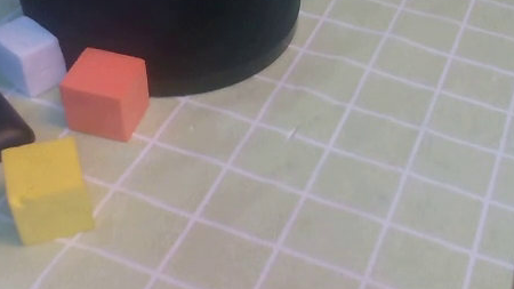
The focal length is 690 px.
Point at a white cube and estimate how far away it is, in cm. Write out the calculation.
Location: (26, 51)
Endpoints: (12, 20), (43, 92)
Size in pixels = sqrt((43 - 12)**2 + (92 - 20)**2) = 78 px
Physical size ~ 4.4 cm
Depth = focal length * physical size / size in pixels = 690 * 4.4 / 78 = 38.9 cm
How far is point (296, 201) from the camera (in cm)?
37.8
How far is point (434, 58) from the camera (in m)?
0.483
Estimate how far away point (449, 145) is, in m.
0.435
